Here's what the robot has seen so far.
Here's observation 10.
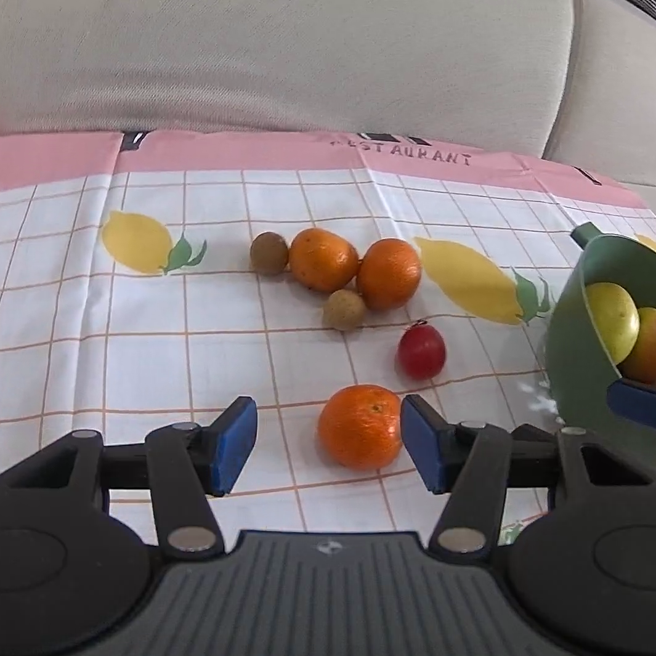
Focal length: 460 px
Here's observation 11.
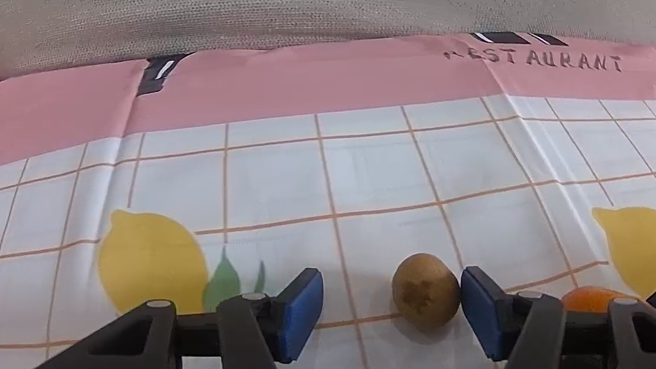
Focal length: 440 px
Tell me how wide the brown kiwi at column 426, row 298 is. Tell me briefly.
I'd say 0.028 m.
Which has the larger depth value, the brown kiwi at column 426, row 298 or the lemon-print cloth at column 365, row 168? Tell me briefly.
the lemon-print cloth
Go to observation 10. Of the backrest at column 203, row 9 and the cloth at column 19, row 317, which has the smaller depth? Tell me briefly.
The cloth is closer.
